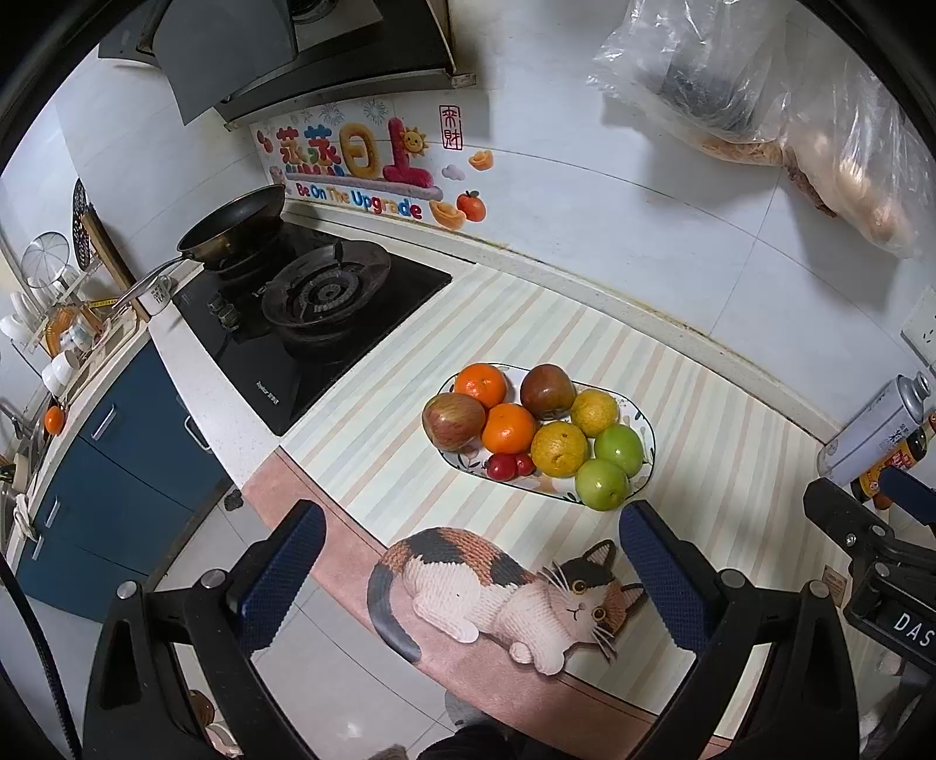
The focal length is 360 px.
How wide do my fingers need to spread to hold the small orange at (x=508, y=431)? I need it in inches. Round it.
2 in
Please tell me the depth of the plate as seen from the camera.
(1) 34 in (2) 4 in (3) 16 in (4) 8 in
3
Say the depth of the small orange at (x=508, y=431).
(1) 32 in (2) 15 in
2
